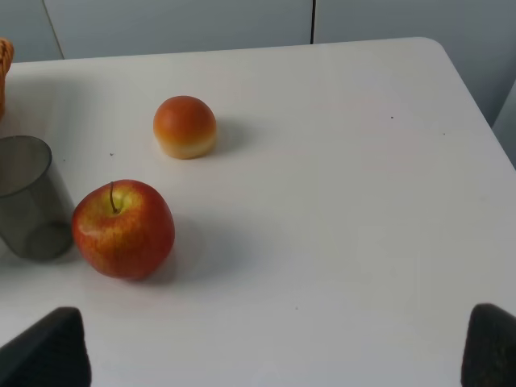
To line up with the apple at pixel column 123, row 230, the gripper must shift left.
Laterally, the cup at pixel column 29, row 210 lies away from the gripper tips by 7.1 in left.
